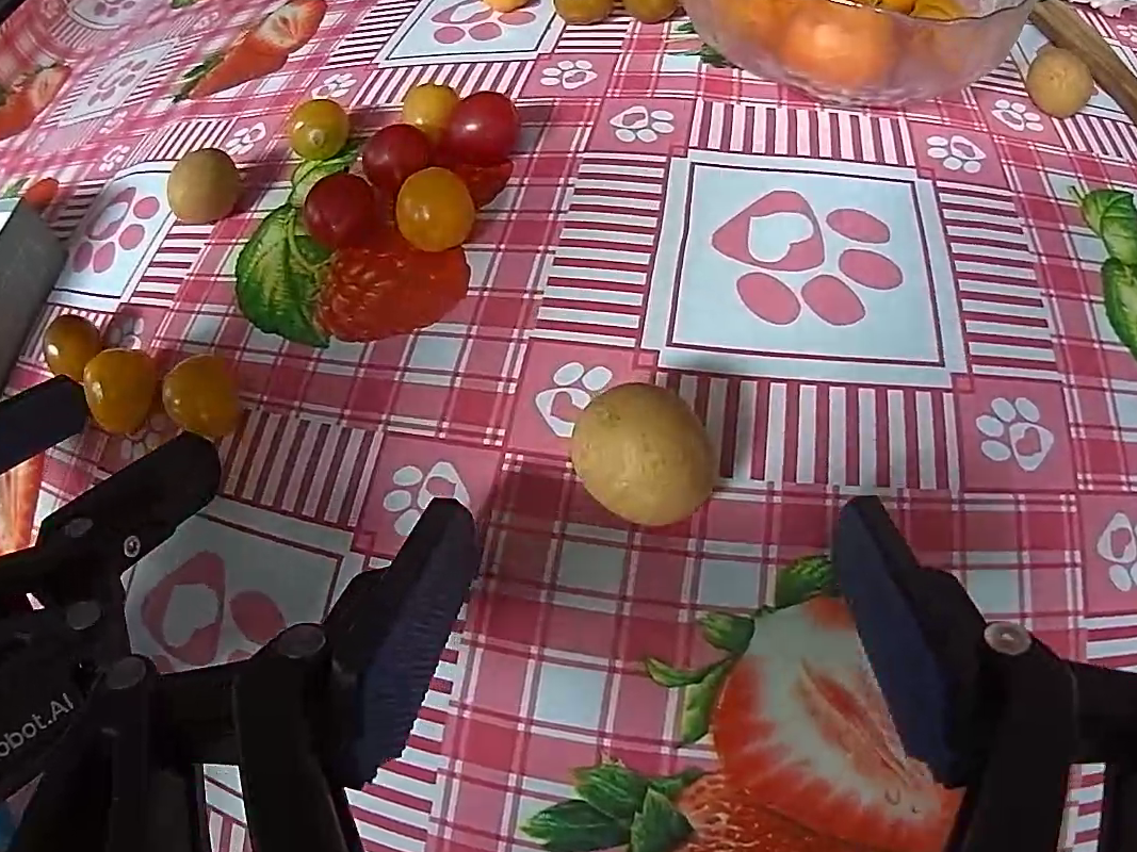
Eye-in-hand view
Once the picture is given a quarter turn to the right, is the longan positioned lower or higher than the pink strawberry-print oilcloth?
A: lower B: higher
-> B
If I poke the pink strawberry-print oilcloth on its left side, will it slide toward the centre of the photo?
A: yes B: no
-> B
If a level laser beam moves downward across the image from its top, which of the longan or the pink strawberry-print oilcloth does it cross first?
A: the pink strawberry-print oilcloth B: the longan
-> A
